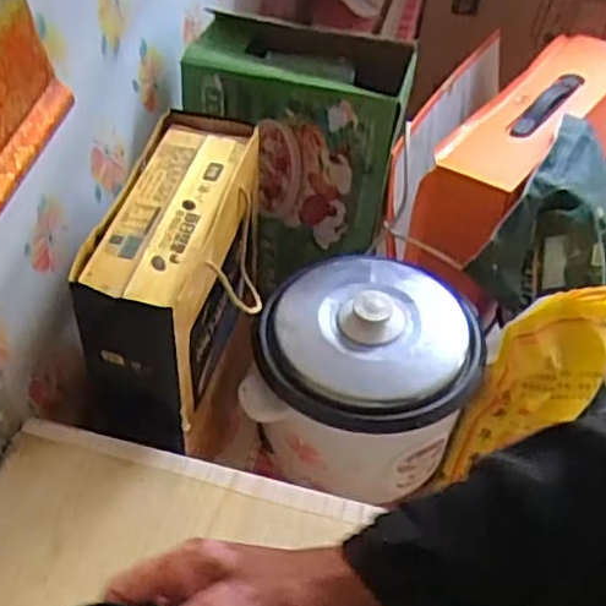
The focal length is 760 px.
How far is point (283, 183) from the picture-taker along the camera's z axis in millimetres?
1034

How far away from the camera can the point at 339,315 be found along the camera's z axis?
87.6 centimetres

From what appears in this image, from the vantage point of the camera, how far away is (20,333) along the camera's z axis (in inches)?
32.14

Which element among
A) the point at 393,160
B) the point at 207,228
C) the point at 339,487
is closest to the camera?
the point at 207,228

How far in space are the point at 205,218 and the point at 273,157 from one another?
0.277 metres

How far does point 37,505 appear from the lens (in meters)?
0.743

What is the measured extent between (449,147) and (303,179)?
0.609 ft

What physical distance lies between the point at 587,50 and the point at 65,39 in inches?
29.40

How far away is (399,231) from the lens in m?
1.056

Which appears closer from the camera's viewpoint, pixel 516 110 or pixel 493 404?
pixel 493 404

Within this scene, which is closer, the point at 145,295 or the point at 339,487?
the point at 145,295

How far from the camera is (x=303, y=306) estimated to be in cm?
88.7

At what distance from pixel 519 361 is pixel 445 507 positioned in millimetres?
510

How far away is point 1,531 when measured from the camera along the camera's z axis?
28.11 inches

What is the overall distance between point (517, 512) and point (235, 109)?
72.5 centimetres

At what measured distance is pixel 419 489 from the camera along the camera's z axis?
3.049ft

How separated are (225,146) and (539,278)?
0.405 metres

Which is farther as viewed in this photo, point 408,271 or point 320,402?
point 408,271

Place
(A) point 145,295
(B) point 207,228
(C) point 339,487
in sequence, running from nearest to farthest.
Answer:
(A) point 145,295 < (B) point 207,228 < (C) point 339,487

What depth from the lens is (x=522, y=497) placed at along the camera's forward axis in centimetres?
39.0

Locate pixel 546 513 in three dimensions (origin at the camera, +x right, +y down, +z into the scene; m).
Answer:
(0.120, 0.104, 0.383)

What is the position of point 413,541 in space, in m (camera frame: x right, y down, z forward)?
(0.055, 0.119, 0.380)

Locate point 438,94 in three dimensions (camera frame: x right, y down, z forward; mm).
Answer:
(186, -287, 1126)
